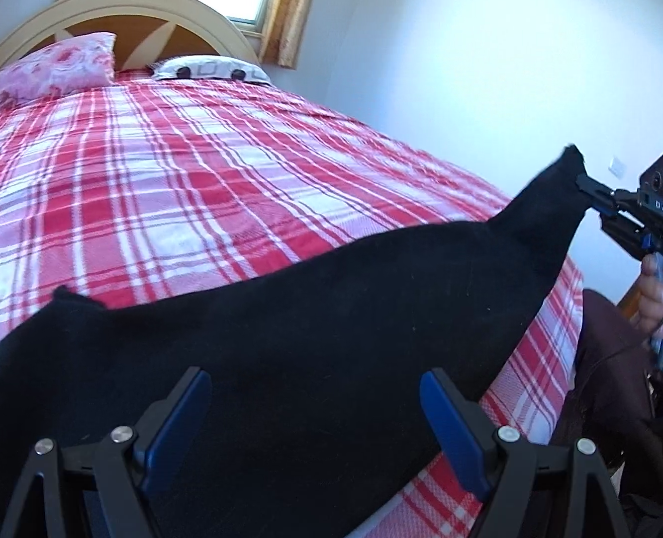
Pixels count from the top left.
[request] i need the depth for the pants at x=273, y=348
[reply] approx. 6.2 in
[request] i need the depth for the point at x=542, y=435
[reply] approx. 6.9 in
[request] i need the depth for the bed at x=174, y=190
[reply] approx. 10.9 in
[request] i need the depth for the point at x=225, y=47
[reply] approx. 52.2 in
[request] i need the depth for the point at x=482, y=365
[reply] approx. 7.8 in
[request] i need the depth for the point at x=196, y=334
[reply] approx. 5.7 in
